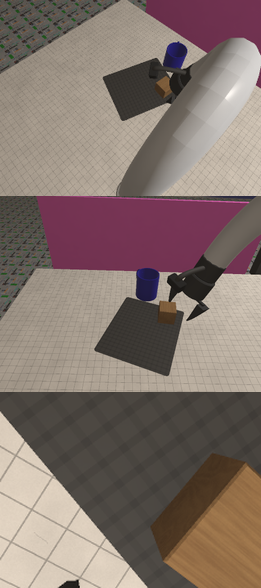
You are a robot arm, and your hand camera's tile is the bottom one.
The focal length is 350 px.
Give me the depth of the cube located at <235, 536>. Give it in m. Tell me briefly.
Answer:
About 0.146 m from the camera.
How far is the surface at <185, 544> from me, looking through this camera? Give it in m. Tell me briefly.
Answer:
It's about 0.146 m away.
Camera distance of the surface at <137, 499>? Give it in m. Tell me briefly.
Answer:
Roughly 0.197 m from the viewpoint.
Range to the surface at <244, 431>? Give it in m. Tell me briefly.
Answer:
Its depth is about 0.193 m.
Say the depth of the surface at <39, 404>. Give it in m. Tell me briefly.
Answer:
I'd say 0.186 m.
